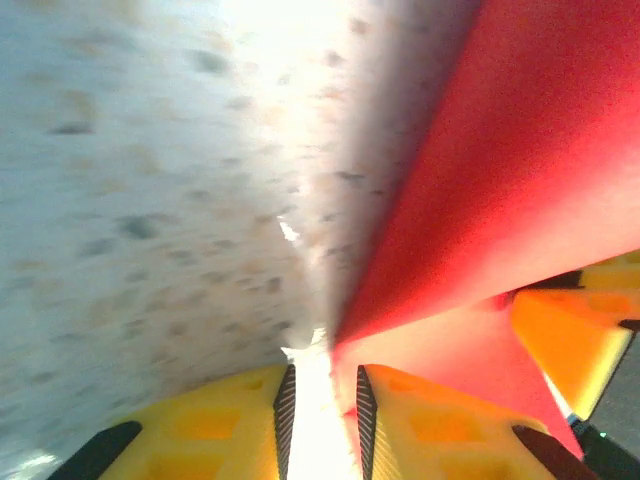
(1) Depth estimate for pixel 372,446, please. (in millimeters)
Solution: 71 mm.
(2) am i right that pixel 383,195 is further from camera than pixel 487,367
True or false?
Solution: False.
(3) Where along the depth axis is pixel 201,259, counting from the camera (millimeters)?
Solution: 67 mm.
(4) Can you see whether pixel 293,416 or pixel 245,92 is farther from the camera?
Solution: Pixel 293,416.
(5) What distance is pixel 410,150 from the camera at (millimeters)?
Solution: 84 mm.
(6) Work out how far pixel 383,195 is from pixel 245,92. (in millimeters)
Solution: 39 mm.
